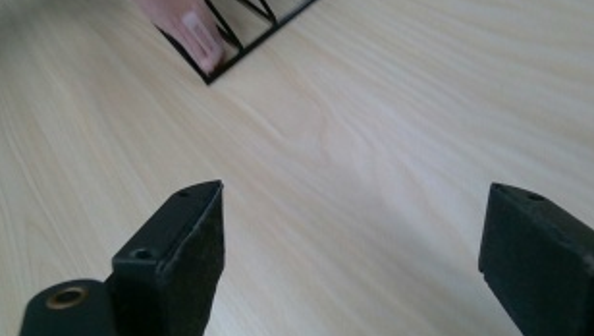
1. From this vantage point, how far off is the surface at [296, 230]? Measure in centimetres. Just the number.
21.4
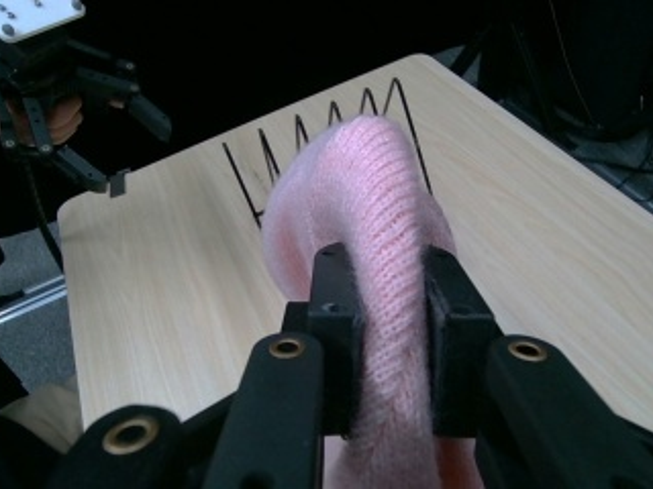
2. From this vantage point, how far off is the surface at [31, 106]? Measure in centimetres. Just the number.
34.4
